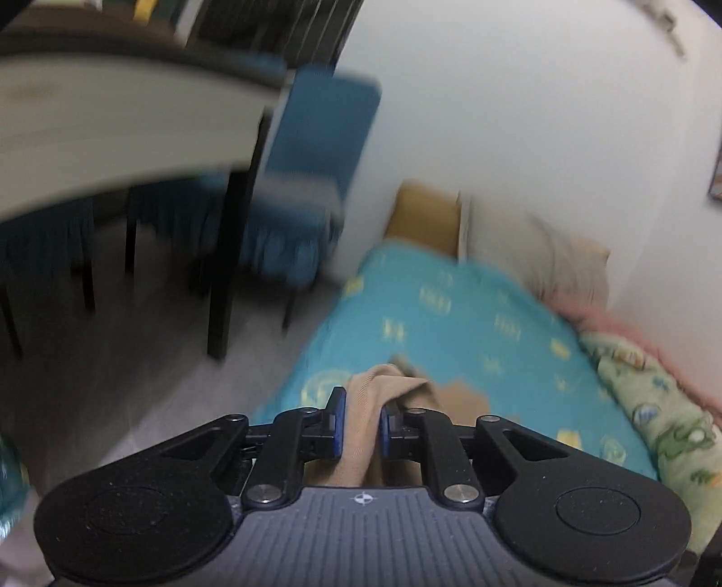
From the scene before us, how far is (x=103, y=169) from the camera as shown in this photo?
0.964ft

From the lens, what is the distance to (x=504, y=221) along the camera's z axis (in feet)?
3.496

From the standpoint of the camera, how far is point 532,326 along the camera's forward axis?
2.803ft

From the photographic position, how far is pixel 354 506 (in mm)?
57

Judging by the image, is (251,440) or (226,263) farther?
(226,263)

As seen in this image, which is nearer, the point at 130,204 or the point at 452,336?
the point at 452,336

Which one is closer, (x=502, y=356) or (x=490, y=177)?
(x=502, y=356)

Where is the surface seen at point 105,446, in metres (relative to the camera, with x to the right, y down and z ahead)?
(-0.596, 0.302, 0.559)

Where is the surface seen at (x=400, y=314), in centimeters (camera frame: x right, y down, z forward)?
(7.0, -0.2, 65.0)

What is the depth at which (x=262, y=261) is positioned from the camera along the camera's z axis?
3.387ft

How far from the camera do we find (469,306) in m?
0.798

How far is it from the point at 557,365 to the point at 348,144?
1.062 meters

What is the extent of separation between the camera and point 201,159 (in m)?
0.481

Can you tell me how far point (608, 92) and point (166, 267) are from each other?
2.007 m

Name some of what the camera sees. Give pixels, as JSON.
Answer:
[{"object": "shirt", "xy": [374, 406]}]

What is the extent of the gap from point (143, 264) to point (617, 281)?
2.076 m

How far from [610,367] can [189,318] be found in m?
1.295

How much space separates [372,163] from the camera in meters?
1.242
